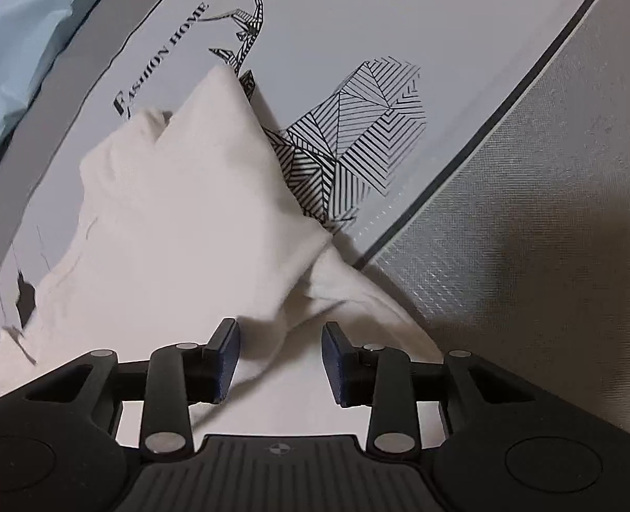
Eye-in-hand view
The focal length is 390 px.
- Is the point at column 178, row 8 nearer to the point the photo was taken from than the point at column 504, row 350? Yes or no?
- No.
- Is the point at column 75, row 26 nearer to the point the photo was taken from than the point at column 497, row 95? Yes or no?
- No.
- Is the point at column 337, row 285 nearer to the point the photo was taken from than the point at column 172, row 230? Yes or no?
- Yes.
- So how far away from us is the point at column 515, row 168 in this picture (inches)? A rough figure will do.
- The point at column 515, row 168 sits about 7 inches away.
- Quick check: how far is the point at column 504, row 350 from the point at column 178, row 8 (inches)? A rough figure will do.
- The distance is about 14 inches.
- How far apart, point to point, are the point at column 75, row 26 and the point at column 515, row 168 (inches)? A rough figure will do.
- They're about 21 inches apart.
